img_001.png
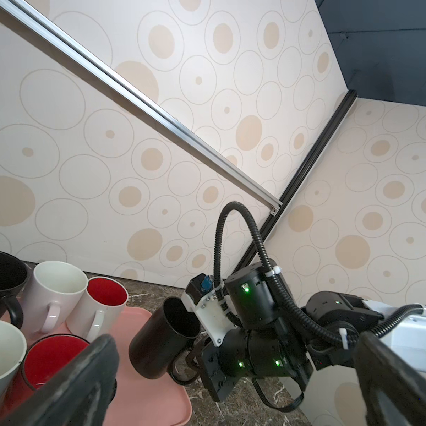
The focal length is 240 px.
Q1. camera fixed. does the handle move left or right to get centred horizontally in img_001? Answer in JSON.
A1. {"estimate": "right"}

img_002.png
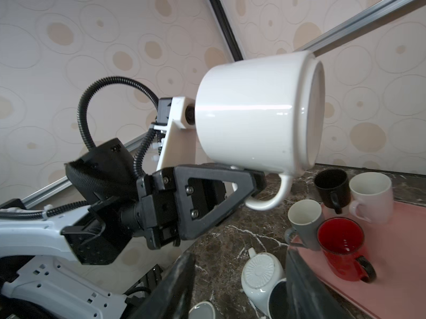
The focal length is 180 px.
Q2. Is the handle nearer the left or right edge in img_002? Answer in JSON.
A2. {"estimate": "right"}

